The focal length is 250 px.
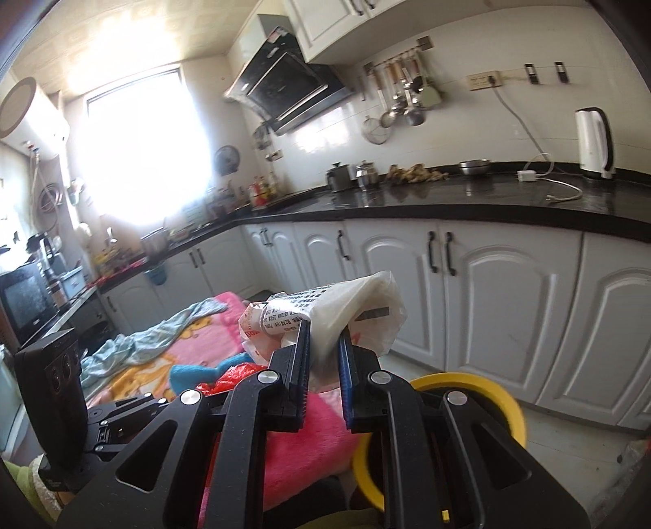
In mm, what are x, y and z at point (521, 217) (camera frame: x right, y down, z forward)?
(422, -106, 400)

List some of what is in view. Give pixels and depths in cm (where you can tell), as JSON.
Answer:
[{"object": "black countertop", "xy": [488, 203], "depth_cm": 45.9}, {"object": "yellow-rimmed trash bin", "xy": [468, 386]}, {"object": "light-blue cloth", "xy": [162, 337], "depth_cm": 67.6}]

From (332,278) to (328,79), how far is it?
1.10 metres

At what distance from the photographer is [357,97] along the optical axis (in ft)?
3.90

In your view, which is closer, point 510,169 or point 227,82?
point 510,169

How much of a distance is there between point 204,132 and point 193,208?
80.8 cm

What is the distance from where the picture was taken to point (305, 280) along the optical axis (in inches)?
56.06

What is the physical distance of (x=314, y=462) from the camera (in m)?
0.26

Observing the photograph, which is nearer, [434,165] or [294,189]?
[434,165]

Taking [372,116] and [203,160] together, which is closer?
[372,116]

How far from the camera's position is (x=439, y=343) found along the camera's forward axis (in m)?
0.79

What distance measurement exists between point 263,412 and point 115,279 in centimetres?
198.3

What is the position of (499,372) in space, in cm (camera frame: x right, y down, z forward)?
(57.1, 34.0, 60.9)

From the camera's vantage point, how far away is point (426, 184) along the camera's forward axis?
887mm

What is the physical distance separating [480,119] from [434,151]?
303 millimetres

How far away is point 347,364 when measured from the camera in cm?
8.7

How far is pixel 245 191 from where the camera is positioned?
7.740ft

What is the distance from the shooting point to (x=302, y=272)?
1414 millimetres
